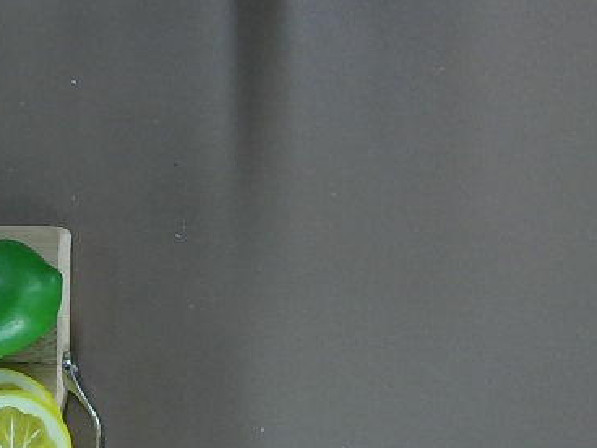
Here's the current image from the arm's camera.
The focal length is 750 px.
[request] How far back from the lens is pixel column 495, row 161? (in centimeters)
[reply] 36.5 centimeters
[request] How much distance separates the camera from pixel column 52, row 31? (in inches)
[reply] 14.4 inches
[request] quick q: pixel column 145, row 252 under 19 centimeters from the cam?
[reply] no
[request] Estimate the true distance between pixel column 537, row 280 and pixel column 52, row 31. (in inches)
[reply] 10.3 inches
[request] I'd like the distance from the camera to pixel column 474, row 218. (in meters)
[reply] 0.362 meters
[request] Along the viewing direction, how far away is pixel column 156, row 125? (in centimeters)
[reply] 36.3 centimeters
